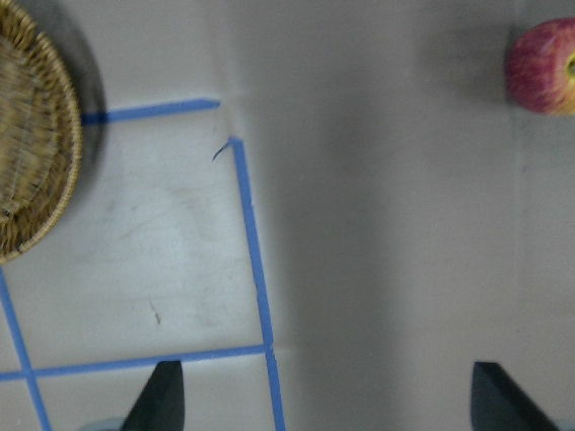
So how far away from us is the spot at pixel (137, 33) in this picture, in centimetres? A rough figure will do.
Approx. 41 cm.
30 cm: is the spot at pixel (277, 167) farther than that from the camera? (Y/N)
Y.
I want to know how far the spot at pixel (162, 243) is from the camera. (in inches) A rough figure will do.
Approx. 18 in.
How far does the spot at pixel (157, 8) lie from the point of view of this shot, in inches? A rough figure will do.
Approx. 16 in.
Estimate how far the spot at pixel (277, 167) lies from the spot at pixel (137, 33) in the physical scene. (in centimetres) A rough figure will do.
Approx. 17 cm.
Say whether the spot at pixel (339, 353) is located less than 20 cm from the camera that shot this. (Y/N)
N.
